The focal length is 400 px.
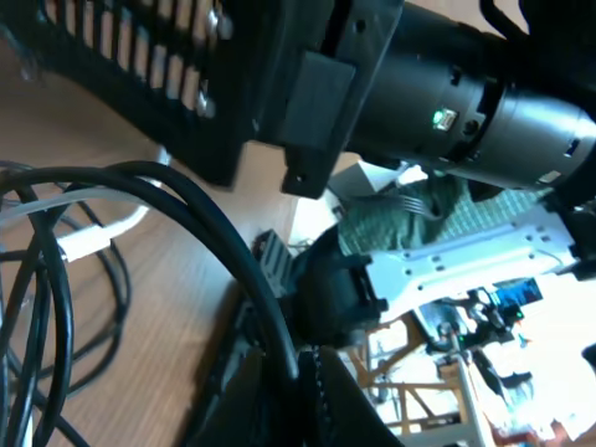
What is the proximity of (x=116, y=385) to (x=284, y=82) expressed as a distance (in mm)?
292

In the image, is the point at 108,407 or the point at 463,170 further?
the point at 108,407

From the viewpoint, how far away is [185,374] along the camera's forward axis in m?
0.37

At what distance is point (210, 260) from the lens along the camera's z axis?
1.585 feet

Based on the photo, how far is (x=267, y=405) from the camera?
3.05 inches

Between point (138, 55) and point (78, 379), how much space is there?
260mm

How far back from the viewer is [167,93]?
0.11 meters

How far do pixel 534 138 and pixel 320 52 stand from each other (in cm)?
9.8

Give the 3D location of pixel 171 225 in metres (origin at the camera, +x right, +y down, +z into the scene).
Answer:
(-0.141, 0.002, 0.448)

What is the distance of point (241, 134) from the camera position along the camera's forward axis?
108mm

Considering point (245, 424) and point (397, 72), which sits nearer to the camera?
point (245, 424)

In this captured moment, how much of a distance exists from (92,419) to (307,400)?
0.883 ft

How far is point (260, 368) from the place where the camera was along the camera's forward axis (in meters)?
0.08

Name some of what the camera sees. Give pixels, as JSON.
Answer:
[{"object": "white cord", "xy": [92, 240]}]

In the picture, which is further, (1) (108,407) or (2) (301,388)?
(1) (108,407)

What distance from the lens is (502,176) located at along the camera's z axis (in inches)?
6.45

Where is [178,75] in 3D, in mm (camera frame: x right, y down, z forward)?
(-32, -40, 108)

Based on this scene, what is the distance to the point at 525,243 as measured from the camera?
38.8cm
